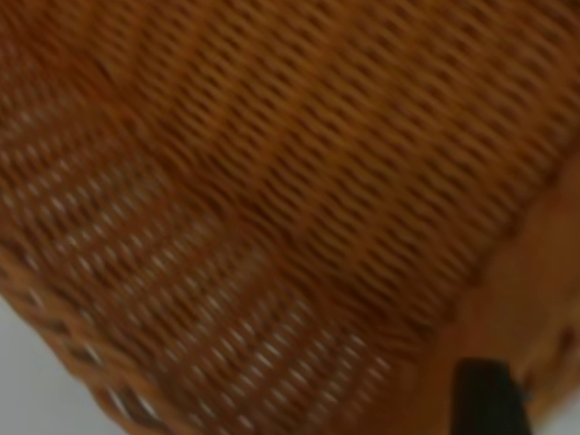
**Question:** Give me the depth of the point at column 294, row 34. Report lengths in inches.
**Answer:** Maybe 12 inches.

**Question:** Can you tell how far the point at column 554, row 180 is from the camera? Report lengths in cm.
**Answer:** Roughly 26 centimeters from the viewpoint.

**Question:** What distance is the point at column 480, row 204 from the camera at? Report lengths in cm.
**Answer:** It's about 28 centimeters away.

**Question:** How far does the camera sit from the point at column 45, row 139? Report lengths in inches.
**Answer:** About 12 inches from the camera.

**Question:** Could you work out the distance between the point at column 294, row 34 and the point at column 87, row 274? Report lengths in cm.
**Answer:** Just about 11 centimeters.

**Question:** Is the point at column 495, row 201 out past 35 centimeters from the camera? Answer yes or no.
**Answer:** no

